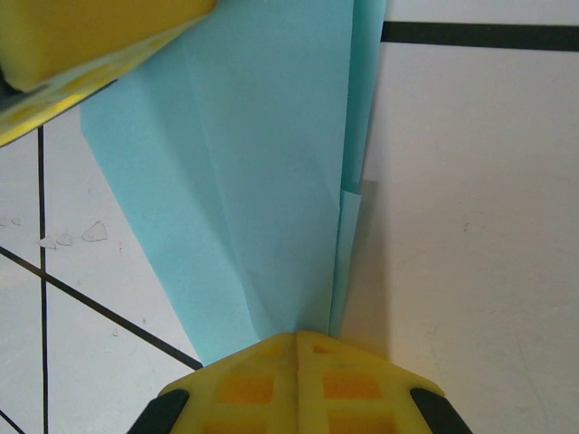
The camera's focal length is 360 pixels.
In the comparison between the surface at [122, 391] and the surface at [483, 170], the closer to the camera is the surface at [483, 170].
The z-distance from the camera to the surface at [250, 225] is 9.0 cm.
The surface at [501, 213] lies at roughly 6.7 cm from the camera.
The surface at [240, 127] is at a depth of 8.5 cm.
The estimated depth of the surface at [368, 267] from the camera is 8.2 cm.
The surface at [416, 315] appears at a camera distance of 7.8 cm.
